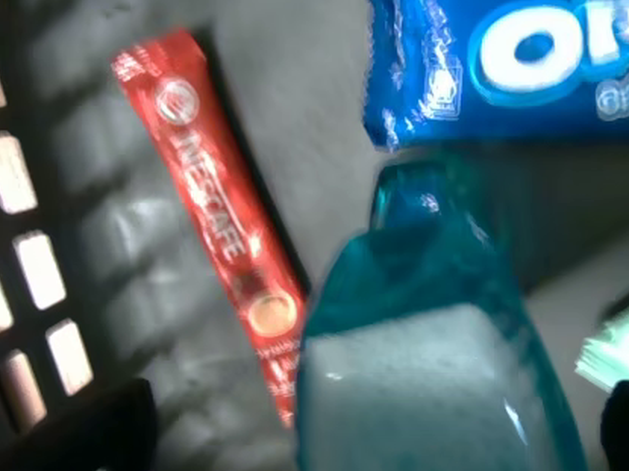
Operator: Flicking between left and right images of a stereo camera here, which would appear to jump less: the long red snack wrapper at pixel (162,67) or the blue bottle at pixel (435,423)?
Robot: the long red snack wrapper
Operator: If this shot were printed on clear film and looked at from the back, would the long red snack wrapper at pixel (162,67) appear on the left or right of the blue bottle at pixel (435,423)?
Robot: right
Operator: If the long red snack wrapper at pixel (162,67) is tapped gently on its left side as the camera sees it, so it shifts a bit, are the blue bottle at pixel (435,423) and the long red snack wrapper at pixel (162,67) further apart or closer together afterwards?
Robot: closer together
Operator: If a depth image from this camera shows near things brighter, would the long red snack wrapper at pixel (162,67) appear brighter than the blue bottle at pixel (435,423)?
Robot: no
